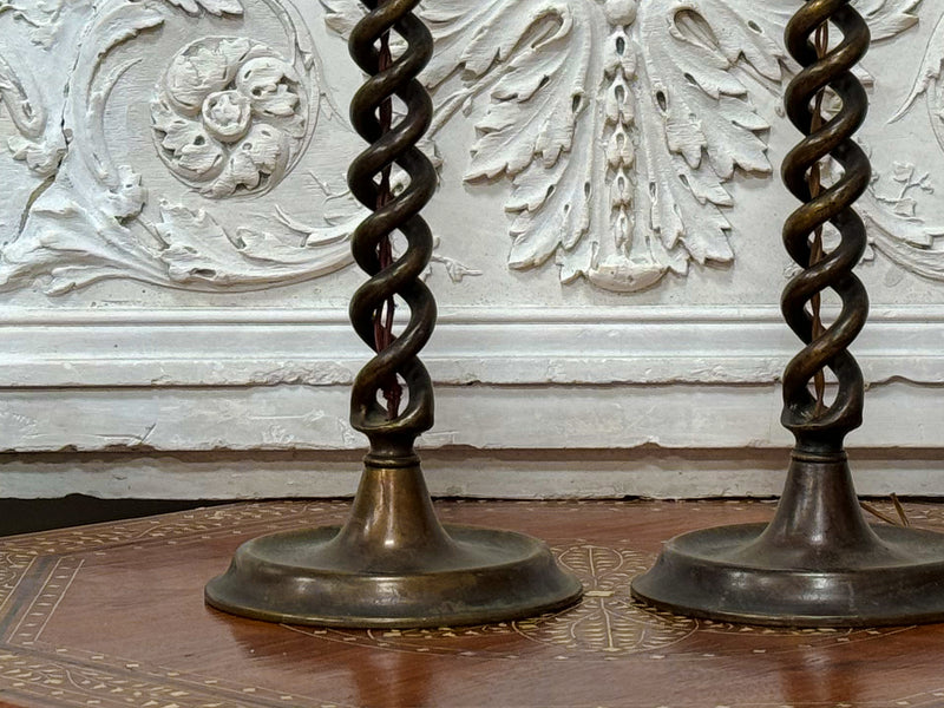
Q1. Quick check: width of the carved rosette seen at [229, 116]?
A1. 0.076 m.

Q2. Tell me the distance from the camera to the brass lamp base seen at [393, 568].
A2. 0.790 m.

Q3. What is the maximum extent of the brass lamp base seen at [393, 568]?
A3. 0.136 m.

